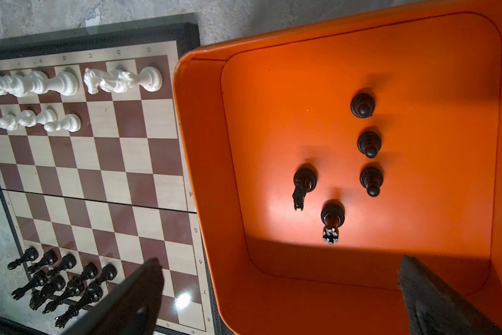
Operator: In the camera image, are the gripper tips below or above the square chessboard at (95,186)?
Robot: Below.
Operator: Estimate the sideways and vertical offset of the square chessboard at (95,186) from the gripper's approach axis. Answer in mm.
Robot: 181 mm left, 64 mm down.
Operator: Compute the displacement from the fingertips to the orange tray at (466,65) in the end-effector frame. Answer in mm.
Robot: 112 mm right, 57 mm up, 82 mm forward.
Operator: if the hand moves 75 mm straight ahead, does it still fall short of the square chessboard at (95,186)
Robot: Yes.
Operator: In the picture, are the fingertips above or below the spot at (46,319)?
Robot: Above.
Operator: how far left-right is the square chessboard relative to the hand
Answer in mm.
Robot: 181 mm left.
